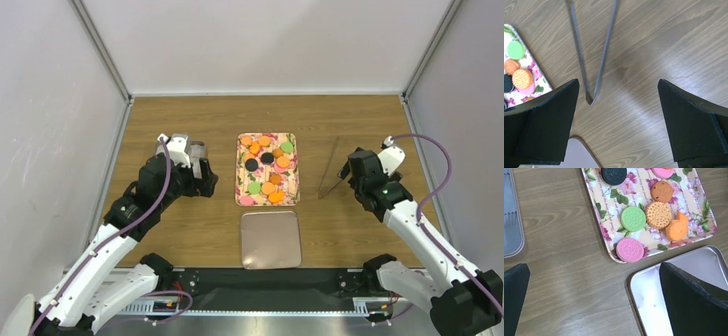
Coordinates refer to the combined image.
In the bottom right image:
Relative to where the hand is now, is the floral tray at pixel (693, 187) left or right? Right.
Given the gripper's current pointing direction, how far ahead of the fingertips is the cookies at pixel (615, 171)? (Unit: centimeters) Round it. 26 cm.
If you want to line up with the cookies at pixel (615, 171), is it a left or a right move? Right.
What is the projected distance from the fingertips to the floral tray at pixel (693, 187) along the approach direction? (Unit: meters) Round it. 0.27 m.
